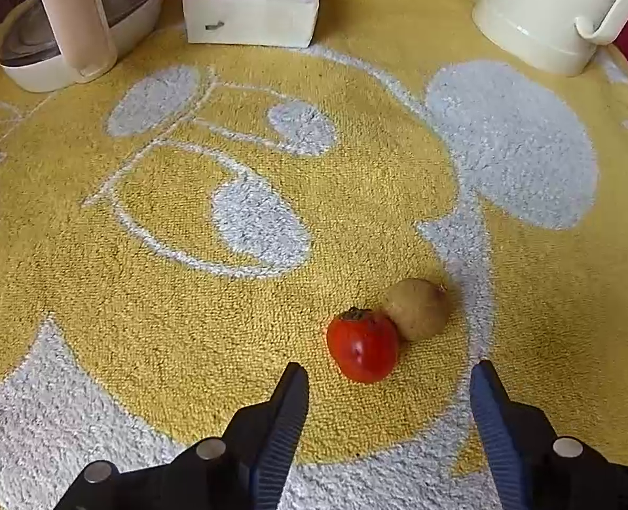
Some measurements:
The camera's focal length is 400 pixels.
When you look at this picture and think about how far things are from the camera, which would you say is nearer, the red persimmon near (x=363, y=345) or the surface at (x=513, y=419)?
The surface at (x=513, y=419)
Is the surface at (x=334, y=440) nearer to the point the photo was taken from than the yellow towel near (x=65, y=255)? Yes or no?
Yes
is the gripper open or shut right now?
open
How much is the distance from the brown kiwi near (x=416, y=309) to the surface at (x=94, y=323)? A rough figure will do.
About 14 cm
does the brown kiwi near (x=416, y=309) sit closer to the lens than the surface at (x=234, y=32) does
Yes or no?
Yes
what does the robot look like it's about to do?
pick up one of the fruits
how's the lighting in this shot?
it's evenly lit and bright enough to see everything clearly.
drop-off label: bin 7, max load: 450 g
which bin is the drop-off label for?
the drop-off label is for bin 7.
